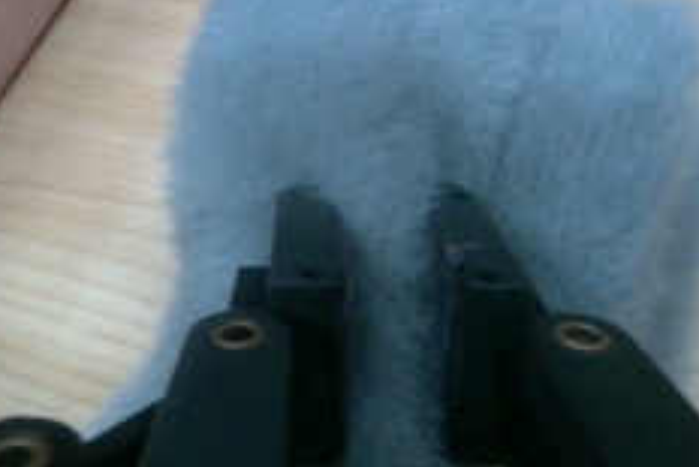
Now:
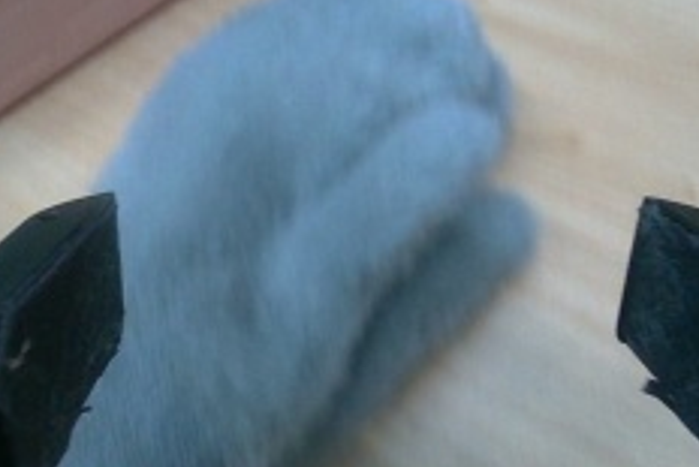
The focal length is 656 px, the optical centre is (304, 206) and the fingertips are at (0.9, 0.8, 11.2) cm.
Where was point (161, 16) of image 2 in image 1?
[66, 14]
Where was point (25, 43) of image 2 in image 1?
out of view
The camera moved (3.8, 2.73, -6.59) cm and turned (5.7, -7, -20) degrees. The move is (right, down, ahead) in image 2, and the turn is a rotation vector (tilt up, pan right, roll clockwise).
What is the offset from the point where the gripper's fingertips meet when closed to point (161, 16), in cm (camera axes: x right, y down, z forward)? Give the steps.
Match in image 1: (66, 14)
Lens distortion: small
With the camera's turn undone = (66, 14) rotated by (-5.7, 7, 20) degrees = (221, 35)
Shift in x = 221 - 161 = 60 px
Pixels from centre = 221 - 304 = -83 px
Depth = (focal length · move right - pixels from centre · move ahead) / shift = (656 · 3.8 - (-83) · (-6.59)) / 60 = (2492.8 - 546.97) / 60 = 1945.83 / 60 = 32.4 cm
Right of the camera = (x - centre x) · depth / focal length = (161 - 304) · 32.4 / 656 = -7.1 cm
Down from the camera = (y - centre y) · depth / focal length = (16 - 206) · 32.4 / 656 = -9.4 cm
From the fingertips = (right, down, depth) - fingertips = (-7.1, -9.4, 32.4) - (0.9, 0.8, 11.2) = (-8.0, -10.2, 21.2) cm
Between the fingers? no
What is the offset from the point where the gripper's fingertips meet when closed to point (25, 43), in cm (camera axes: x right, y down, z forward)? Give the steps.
Match in image 1: out of view, so can't triangulate
Depth ≈ 27.0 cm
Right of the camera = (x - centre x) · depth / focal length = (25 - 304) · 27.0 / 656 = -11.5 cm
Down from the camera = (y - centre y) · depth / focal length = (43 - 206) · 27.0 / 656 = -6.7 cm
From the fingertips = (right, down, depth) - fingertips = (-11.5, -6.7, 27.0) - (0.9, 0.8, 11.2) = (-12.4, -7.5, 15.8) cm
Between the fingers? no
